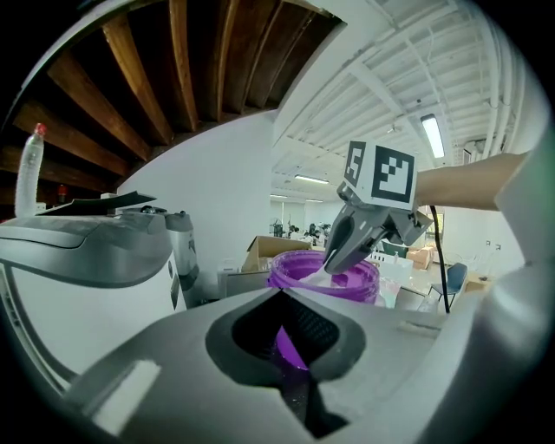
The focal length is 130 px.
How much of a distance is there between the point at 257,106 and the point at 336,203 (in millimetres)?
4879

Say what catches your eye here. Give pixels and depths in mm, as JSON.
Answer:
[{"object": "thin white scoop", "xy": [323, 276], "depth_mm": 203}]

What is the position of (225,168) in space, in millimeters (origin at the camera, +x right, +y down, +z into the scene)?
(-559, -580, 1274)

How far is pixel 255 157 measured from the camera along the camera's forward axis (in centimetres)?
141.9

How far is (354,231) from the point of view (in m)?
0.160

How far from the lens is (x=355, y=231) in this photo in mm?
157

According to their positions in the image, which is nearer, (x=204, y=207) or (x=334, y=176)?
(x=204, y=207)

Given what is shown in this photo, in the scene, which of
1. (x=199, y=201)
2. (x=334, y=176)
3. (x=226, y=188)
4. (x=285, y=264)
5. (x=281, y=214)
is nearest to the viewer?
(x=285, y=264)

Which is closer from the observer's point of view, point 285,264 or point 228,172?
point 285,264

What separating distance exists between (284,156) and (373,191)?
3.156 m

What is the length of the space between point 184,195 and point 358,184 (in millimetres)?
1428

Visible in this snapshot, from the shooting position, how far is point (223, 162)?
1251 mm

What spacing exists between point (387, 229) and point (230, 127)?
1.650m

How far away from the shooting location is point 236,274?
1.612 ft

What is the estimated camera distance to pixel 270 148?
149.4 cm

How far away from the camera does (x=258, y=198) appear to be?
1507 millimetres

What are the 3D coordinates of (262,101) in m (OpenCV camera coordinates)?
(-0.181, -1.354, 1.140)

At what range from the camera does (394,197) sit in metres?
0.105
